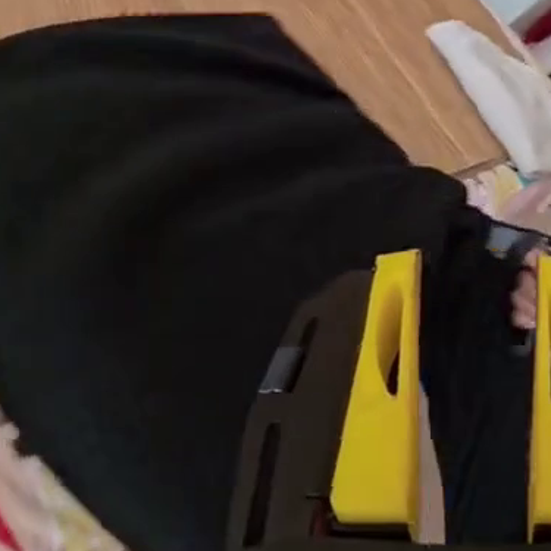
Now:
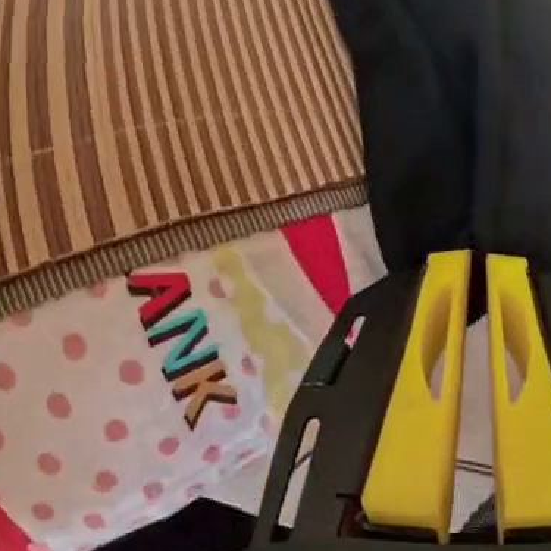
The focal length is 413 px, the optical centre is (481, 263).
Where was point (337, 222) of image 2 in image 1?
out of view
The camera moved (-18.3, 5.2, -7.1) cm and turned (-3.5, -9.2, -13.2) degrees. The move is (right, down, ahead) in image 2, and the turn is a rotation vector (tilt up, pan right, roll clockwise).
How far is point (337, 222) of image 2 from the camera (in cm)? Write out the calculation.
Match in image 1: out of view, so can't triangulate
Depth by eye ≈ 21.1 cm
